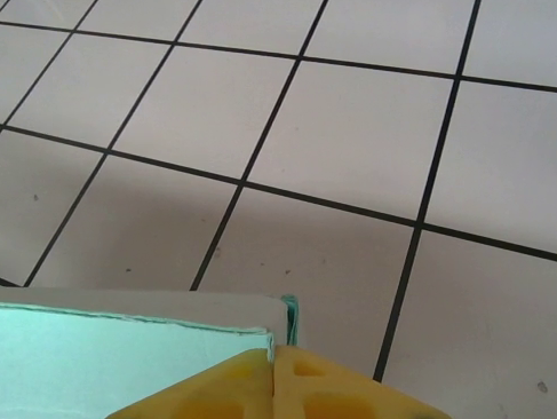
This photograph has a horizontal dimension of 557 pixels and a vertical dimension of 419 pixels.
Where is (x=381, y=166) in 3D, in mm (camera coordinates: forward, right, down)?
(249, 56, -23)

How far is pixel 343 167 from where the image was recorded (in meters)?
0.254

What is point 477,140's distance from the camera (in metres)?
0.246

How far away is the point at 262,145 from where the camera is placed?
10.70 inches

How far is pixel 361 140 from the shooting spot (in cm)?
26.0

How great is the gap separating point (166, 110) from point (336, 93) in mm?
113

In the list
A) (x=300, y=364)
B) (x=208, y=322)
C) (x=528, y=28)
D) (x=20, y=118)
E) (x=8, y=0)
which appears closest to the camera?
(x=300, y=364)

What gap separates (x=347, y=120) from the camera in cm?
26.9

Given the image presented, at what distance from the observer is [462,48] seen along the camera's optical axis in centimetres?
27.8

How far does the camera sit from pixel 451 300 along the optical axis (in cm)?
20.9

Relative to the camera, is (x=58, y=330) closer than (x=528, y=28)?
Yes

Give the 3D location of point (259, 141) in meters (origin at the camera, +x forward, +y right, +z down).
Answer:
(0.274, -0.012, -0.041)

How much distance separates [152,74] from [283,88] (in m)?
0.100

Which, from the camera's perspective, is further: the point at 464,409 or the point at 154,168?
the point at 154,168

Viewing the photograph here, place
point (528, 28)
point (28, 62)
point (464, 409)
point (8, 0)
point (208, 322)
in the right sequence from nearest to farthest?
point (208, 322)
point (464, 409)
point (528, 28)
point (28, 62)
point (8, 0)

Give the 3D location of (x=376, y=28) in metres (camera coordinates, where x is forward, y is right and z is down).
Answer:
(0.300, 0.065, -0.120)

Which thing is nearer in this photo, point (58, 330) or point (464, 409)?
point (58, 330)

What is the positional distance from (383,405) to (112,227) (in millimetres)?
227

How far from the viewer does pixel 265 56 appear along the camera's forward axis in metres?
0.307

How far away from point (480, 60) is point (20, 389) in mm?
280

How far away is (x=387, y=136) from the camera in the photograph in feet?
0.846

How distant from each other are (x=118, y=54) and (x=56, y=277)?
0.179 metres

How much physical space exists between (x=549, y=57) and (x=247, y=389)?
274mm
